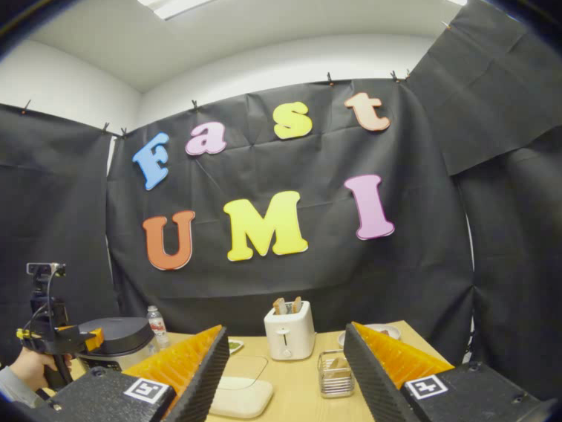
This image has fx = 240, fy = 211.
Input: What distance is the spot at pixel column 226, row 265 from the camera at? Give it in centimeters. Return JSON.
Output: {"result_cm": 104.2}
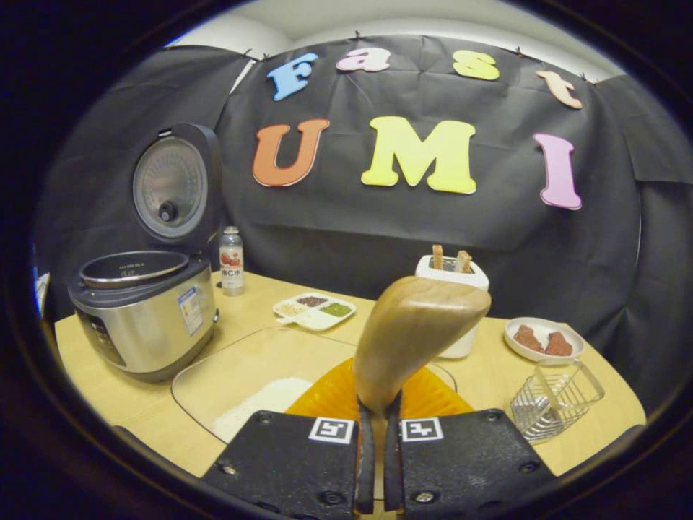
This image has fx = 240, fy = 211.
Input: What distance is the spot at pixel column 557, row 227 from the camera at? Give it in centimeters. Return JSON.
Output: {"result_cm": 48.7}
